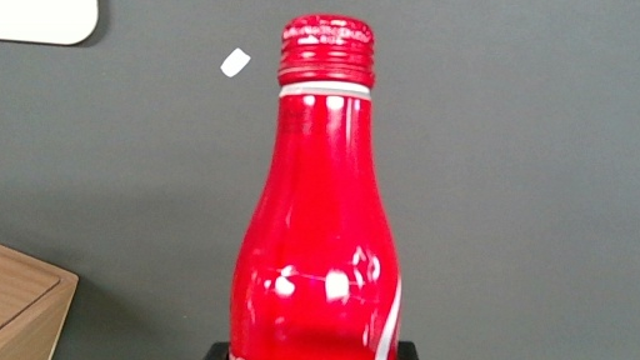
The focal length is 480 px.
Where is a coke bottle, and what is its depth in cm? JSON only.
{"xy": [315, 288], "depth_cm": 12.5}
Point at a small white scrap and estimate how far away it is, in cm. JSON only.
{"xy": [238, 59], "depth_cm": 51.0}
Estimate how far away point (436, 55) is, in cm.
51.8
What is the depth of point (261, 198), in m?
0.141
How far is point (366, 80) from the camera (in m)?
0.137
